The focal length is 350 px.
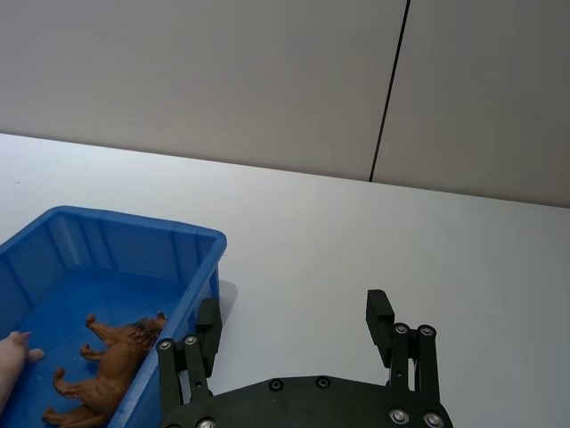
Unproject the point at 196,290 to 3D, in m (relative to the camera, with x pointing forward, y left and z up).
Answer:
(0.263, 0.066, -0.057)

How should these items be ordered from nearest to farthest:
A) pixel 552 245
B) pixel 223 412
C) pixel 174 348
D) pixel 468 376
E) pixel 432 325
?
pixel 223 412, pixel 174 348, pixel 468 376, pixel 432 325, pixel 552 245

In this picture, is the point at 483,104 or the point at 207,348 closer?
the point at 207,348

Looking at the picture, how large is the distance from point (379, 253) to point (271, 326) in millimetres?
164

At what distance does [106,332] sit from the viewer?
27.0 cm

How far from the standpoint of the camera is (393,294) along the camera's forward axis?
0.366 m

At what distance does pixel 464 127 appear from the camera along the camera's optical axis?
48.6 centimetres

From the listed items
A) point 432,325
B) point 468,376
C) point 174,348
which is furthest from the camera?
point 432,325

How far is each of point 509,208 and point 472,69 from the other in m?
0.204

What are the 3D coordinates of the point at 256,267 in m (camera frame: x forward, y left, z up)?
(0.387, 0.029, -0.059)

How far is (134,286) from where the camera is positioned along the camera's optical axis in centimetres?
34.7

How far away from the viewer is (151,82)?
20.72 inches

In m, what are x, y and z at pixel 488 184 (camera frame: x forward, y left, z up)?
(0.528, -0.311, 0.046)

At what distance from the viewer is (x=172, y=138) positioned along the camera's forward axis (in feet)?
1.894

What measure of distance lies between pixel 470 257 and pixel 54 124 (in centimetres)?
67.4

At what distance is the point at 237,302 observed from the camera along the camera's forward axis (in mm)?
346

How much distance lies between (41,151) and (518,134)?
72.3cm

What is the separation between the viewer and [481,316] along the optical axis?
1.141 feet

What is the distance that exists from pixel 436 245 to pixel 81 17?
0.570 meters

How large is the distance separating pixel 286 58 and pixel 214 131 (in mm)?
162

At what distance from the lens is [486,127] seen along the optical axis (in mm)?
481

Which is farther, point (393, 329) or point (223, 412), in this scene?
point (393, 329)

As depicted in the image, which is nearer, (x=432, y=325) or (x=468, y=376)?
(x=468, y=376)
